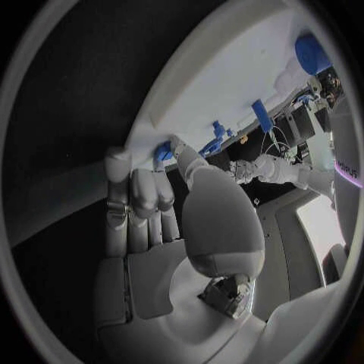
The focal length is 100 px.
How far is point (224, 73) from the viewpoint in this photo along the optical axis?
41 millimetres

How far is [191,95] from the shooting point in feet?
0.164

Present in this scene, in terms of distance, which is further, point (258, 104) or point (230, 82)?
point (258, 104)

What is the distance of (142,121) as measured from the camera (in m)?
0.068

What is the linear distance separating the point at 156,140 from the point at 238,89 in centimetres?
8.8

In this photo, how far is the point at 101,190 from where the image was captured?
137mm

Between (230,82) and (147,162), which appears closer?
(230,82)

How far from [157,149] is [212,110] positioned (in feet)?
0.246

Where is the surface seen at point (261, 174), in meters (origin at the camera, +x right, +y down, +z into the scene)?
(0.403, -0.026, 0.404)

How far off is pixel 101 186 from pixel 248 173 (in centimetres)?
55.6

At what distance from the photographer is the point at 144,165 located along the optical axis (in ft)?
0.498

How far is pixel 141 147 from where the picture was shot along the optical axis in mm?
101

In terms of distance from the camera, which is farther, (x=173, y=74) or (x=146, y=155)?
(x=146, y=155)

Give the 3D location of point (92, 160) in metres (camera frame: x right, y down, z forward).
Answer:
(-0.079, -0.016, 0.074)

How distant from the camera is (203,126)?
10.5 centimetres

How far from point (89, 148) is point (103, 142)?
0.039 ft

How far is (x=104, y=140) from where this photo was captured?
0.218ft
